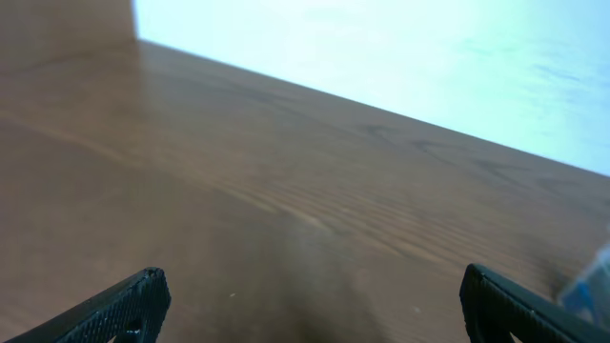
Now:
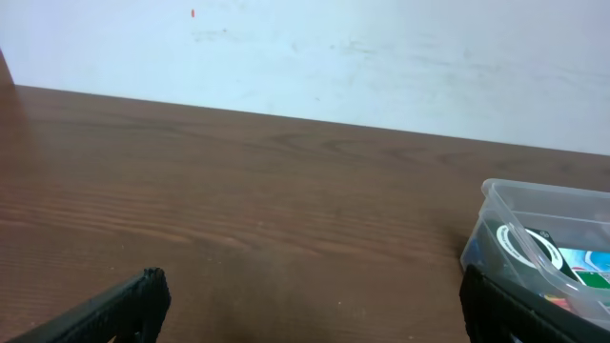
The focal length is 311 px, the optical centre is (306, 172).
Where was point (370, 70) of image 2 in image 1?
[479, 73]
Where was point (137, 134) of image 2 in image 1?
[235, 101]
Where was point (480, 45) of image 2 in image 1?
out of view
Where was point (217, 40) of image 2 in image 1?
[325, 20]
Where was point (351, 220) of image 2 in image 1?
[435, 228]
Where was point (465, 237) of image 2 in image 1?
[565, 277]
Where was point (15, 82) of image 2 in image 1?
[139, 36]
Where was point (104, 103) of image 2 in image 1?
[208, 67]
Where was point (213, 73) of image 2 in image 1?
[313, 53]
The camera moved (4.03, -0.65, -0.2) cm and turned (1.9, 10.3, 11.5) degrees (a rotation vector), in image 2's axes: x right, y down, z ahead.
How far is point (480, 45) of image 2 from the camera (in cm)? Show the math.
In image 1: out of view, so can't triangulate
Depth ≈ 52.8 cm
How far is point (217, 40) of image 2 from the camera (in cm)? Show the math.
In image 1: (325, 20)
Lens distortion: small
With the camera's turn undone = (325, 20) rotated by (-1.9, -10.3, -11.5) degrees = (240, 35)
Shift in x = 240 - 217 = 23 px
Pixels from centre = 240 - 306 = -66 px
Depth = (focal length × move right - pixels from centre × move ahead) / shift = (311 × 4.03 - (-66) × (-0.2)) / 23 = (1253.33 - 13.2) / 23 = 1240.13 / 23 = 53.9 cm
